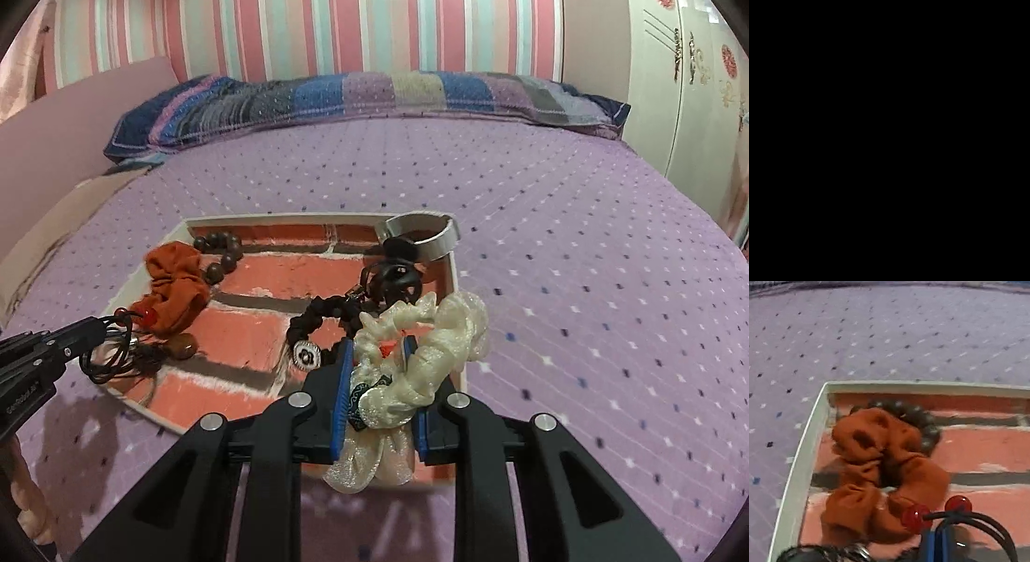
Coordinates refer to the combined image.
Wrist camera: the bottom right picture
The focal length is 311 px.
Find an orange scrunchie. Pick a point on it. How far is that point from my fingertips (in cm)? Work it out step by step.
Where the fingertips would meet: at (934, 534), depth ≈ 13.1 cm
Orange scrunchie: at (880, 471), depth ≈ 22.5 cm
Forward = object depth − fingertip depth = 22.5 − 13.1 = 9.4 cm
Right of the fingertips ≈ -4.0 cm
Down from the fingertips ≈ -2.2 cm
Distance = √(forward² + right² + down²) = √(9.4² + (-4.0)² + (-2.2)²) = 10.4 cm
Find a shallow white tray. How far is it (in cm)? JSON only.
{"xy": [794, 471], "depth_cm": 20.2}
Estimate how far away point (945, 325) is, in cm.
53.2
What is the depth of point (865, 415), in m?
0.223
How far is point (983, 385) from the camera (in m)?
0.315
